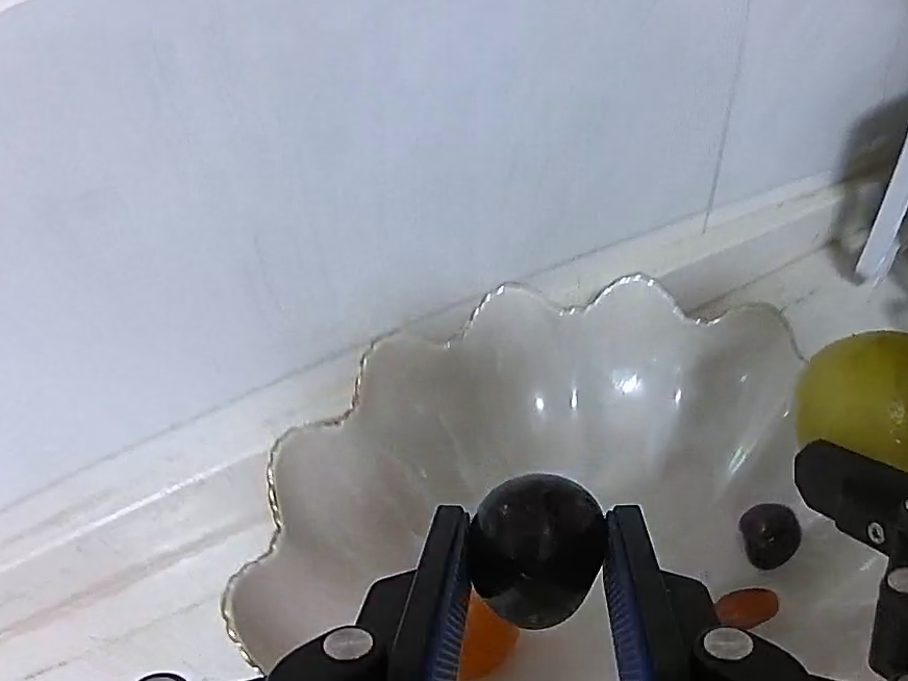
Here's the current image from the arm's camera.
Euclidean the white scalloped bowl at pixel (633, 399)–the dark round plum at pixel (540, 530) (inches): 8
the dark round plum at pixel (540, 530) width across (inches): 1
